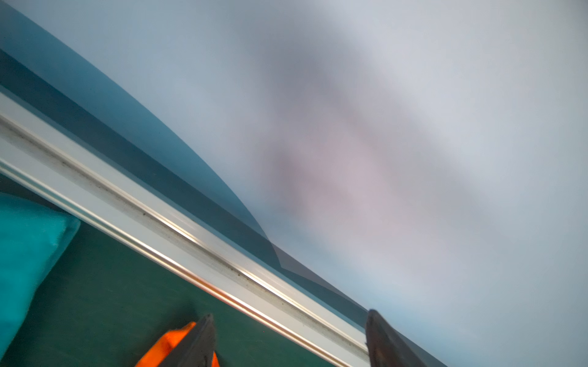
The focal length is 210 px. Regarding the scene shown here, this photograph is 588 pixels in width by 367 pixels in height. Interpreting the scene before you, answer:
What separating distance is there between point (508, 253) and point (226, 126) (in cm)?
27.2

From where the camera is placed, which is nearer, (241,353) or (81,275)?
(81,275)

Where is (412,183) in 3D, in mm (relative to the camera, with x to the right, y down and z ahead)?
(95, -4, 164)

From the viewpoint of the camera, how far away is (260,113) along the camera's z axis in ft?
0.470

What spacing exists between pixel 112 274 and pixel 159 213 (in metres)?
0.091

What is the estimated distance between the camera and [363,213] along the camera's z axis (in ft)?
0.579

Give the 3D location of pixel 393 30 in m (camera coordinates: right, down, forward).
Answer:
(0.060, -0.088, 0.122)

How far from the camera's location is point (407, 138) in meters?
0.150

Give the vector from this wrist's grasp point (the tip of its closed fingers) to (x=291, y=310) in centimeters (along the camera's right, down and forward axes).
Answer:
(-0.1, 4.4, 7.7)

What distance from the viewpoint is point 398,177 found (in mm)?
162

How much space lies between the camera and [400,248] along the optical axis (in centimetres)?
19.3

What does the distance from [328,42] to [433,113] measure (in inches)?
3.32

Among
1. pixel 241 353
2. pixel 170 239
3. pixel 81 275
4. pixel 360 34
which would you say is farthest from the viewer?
pixel 241 353

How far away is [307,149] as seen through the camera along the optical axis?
6.05 inches

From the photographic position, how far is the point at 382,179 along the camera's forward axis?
0.535ft

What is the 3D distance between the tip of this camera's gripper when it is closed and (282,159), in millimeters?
96

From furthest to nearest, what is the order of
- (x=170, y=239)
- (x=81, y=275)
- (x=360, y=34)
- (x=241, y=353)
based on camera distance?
(x=241, y=353) → (x=81, y=275) → (x=170, y=239) → (x=360, y=34)

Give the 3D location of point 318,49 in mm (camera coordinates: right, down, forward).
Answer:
(16, -80, 127)

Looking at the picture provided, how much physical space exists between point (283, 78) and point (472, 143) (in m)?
0.143

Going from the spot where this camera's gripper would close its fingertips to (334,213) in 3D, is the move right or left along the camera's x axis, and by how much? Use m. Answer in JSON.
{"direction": "right", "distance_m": 0.037}

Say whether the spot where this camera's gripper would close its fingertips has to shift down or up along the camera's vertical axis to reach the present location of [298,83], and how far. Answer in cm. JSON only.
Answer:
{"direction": "up", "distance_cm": 11.5}

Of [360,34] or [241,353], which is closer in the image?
[360,34]

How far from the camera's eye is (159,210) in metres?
0.143

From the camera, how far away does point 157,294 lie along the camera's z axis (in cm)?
19.0

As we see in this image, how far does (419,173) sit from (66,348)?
0.961 ft

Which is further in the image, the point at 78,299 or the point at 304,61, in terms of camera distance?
the point at 78,299

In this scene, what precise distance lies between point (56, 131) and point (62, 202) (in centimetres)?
4.1
